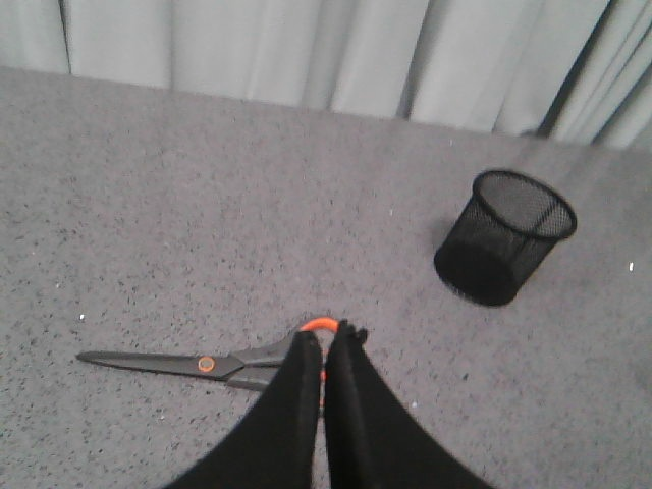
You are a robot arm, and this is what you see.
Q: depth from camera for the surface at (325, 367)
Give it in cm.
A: 10.4 cm
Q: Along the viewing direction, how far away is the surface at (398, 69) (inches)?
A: 24.6 in
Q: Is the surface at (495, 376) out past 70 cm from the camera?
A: No
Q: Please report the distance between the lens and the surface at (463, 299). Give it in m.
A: 0.459 m
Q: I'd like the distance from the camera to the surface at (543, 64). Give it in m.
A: 0.690 m
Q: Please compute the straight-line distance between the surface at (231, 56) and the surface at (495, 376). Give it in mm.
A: 432 mm
